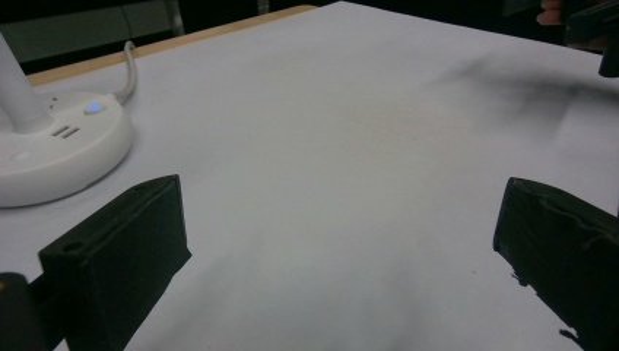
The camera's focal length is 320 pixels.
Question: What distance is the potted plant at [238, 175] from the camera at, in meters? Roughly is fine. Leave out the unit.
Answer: No potted plant in this image.

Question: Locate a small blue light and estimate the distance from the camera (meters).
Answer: [92, 108], 0.24m

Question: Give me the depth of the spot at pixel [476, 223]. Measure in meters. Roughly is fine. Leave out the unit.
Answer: 0.20

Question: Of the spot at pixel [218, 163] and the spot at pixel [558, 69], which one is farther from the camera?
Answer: spot at pixel [558, 69]

